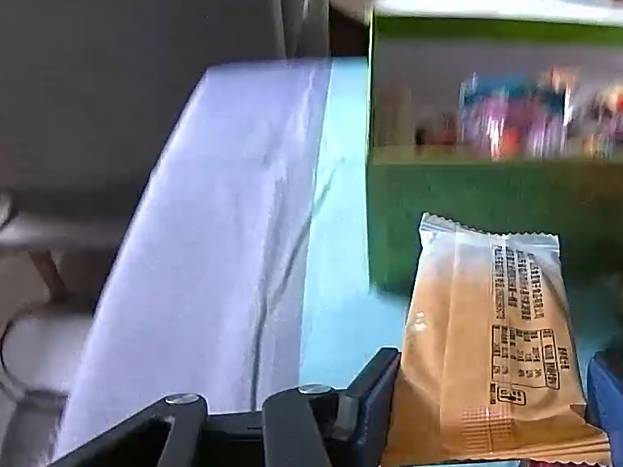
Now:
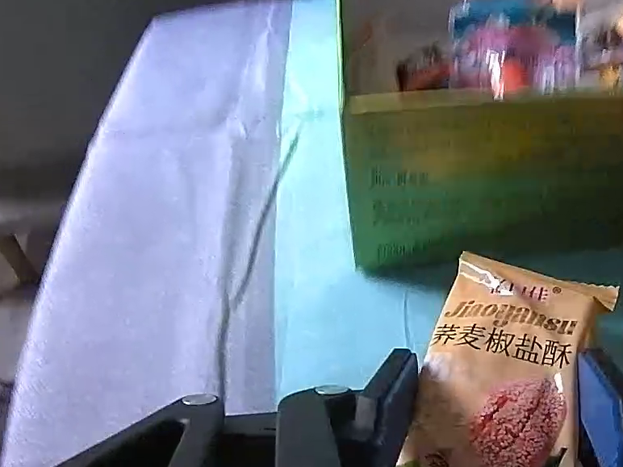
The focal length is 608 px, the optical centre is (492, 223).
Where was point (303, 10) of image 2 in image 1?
[340, 74]
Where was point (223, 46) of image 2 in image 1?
[270, 99]
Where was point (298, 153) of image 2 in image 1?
[330, 192]
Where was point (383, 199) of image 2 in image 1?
[396, 230]
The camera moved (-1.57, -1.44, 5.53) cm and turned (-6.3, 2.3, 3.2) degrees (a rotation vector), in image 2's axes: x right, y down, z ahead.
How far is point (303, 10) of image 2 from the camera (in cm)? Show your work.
Match in image 1: (340, 74)
Lens distortion: too large to triangulate
Estimated depth ≈ 38.5 cm
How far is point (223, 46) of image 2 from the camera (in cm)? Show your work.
Match in image 1: (270, 99)
Lens distortion: too large to triangulate
Estimated depth ≈ 34.3 cm
